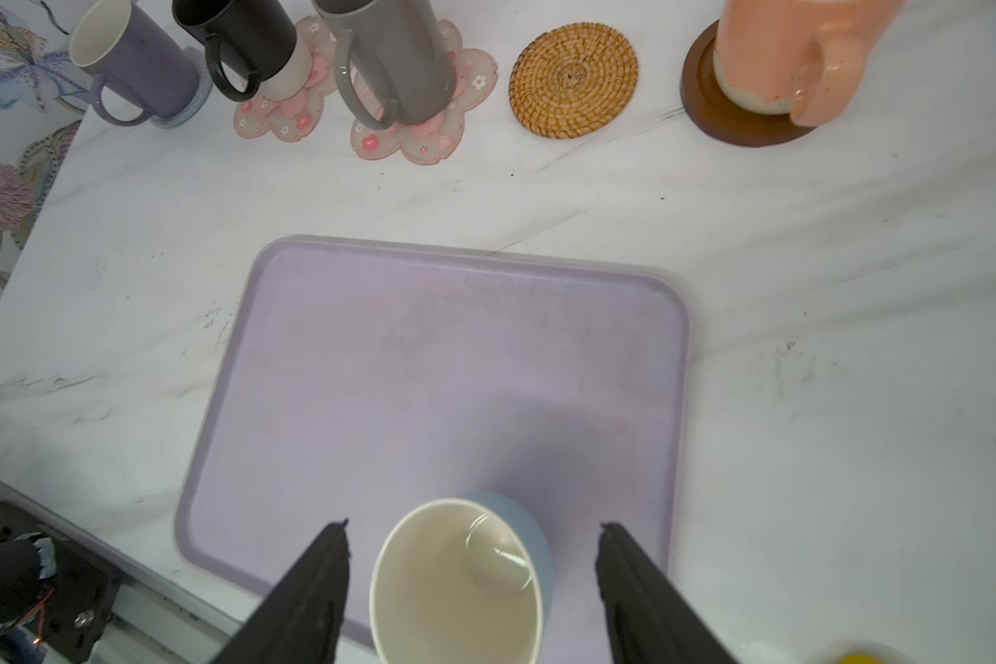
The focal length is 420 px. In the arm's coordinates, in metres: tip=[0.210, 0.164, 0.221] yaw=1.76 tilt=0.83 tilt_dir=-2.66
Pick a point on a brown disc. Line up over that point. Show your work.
Brown disc: at (572, 85)
Spot straight below the gripper: (564, 497)
Error right in the image ≈ 0.024 m
Error up in the image ≈ 0.307 m
Image right, in the arm's axes = (cos(yaw), sin(yaw)) = (cos(1.76), sin(1.76)) = (-0.188, 0.982)
Image up, in the arm's axes = (-sin(yaw), cos(yaw)) = (-0.982, -0.188)
Move = error right × image right + error up × image up = 0.024 × (-0.188, 0.982) + 0.307 × (-0.982, -0.188) = (-0.306, -0.034) m
New position = tip + move = (0.210, 0.164) + (-0.306, -0.034) = (-0.096, 0.130) m
Length of the move = √((-0.306)² + (-0.034)²) = 0.308 m
Lined up to begin with (within 0.02 m)? 0.308 ≥ 0.02, so no
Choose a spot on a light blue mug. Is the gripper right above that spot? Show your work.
Light blue mug: at (425, 607)
Spot straight below the gripper: (564, 497)
Error right in the image ≈ -0.072 m
Error up in the image ≈ -0.051 m
Image right, in the arm's axes = (cos(yaw), sin(yaw)) = (cos(1.76), sin(1.76)) = (-0.188, 0.982)
Image up, in the arm's axes = (-sin(yaw), cos(yaw)) = (-0.982, -0.188)
Move = error right × image right + error up × image up = -0.072 × (-0.188, 0.982) + (-0.051) × (-0.982, -0.188) = (0.064, -0.061) m
New position = tip + move = (0.210, 0.164) + (0.064, -0.061) = (0.274, 0.103) m
Length of the move = √(0.064² + (-0.061)²) = 0.088 m
Lined up (within 0.02 m)? 0.088 ≥ 0.02, so no
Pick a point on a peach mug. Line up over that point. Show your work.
Peach mug: at (811, 6)
Spot straight below the gripper: (564, 497)
Error right in the image ≈ 0.148 m
Error up in the image ≈ 0.229 m
Image right, in the arm's axes = (cos(yaw), sin(yaw)) = (cos(1.76), sin(1.76)) = (-0.188, 0.982)
Image up, in the arm's axes = (-sin(yaw), cos(yaw)) = (-0.982, -0.188)
Move = error right × image right + error up × image up = 0.148 × (-0.188, 0.982) + 0.229 × (-0.982, -0.188) = (-0.253, 0.102) m
New position = tip + move = (0.210, 0.164) + (-0.253, 0.102) = (-0.043, 0.266) m
Length of the move = √((-0.253)² + 0.102²) = 0.273 m
Lined up to begin with (within 0.02 m)? 0.273 ≥ 0.02, so no
